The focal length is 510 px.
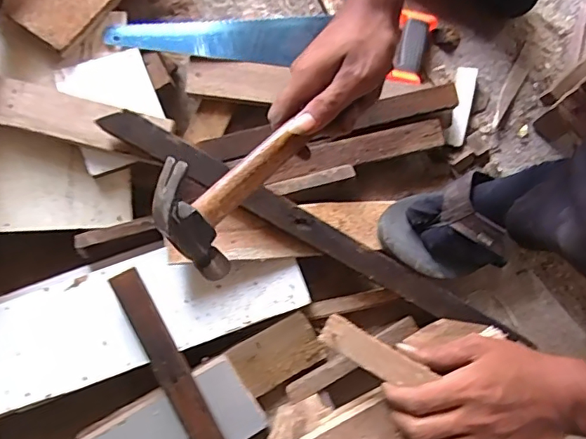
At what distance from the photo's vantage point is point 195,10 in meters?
0.699

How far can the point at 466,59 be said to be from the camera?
740 mm

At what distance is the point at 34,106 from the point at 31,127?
0.023m

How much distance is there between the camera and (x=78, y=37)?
61.1 cm

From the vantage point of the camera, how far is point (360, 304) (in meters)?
0.622

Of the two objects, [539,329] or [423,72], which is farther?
[423,72]

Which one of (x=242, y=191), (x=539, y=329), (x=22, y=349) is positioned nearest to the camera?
(x=242, y=191)

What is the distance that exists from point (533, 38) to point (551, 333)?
420mm

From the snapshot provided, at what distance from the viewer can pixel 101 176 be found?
1.979 feet

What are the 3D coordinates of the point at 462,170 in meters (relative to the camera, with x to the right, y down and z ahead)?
(0.234, -0.068, 0.708)

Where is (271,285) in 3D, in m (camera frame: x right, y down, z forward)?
(-0.025, 0.077, 0.598)

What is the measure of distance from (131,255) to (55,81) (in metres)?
0.223

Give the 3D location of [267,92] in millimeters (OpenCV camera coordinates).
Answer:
(-32, -161, 654)

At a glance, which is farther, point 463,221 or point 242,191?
point 463,221

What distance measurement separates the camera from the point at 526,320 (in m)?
0.641

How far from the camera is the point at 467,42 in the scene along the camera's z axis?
0.737 meters

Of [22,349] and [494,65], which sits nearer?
[22,349]

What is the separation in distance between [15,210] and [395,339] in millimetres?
461

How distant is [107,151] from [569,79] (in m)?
0.588

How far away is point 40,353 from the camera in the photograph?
1.889 ft

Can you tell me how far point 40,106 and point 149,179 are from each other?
0.141m

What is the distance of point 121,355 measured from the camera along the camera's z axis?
0.577 meters

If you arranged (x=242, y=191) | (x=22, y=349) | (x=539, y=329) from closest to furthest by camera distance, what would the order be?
(x=242, y=191) < (x=22, y=349) < (x=539, y=329)
